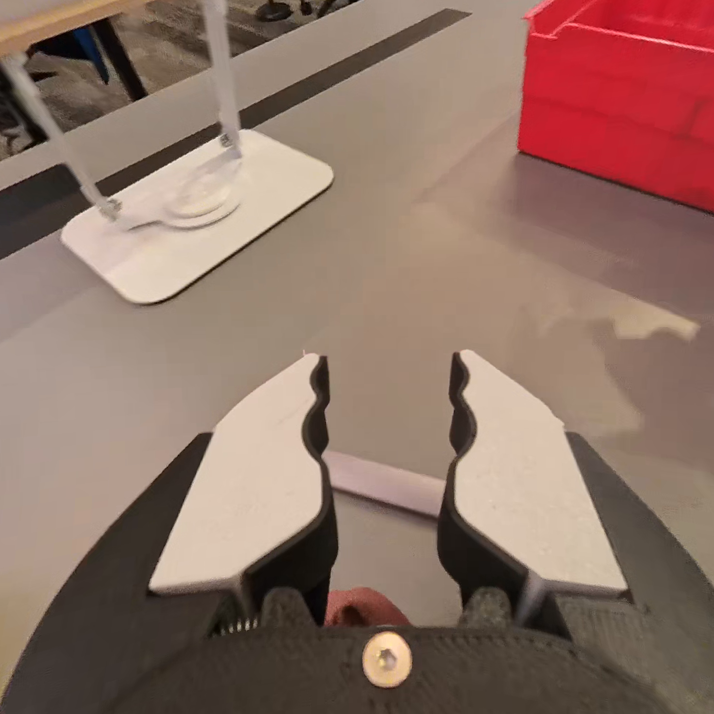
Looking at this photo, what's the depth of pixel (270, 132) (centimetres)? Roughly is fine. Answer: 47 cm
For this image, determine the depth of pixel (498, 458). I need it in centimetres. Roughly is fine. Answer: 8 cm
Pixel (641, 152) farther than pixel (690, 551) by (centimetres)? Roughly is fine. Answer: 13 cm
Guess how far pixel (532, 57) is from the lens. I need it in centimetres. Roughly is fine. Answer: 33 cm
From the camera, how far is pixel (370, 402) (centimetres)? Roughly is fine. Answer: 26 cm
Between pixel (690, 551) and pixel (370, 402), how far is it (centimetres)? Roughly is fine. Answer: 19 cm
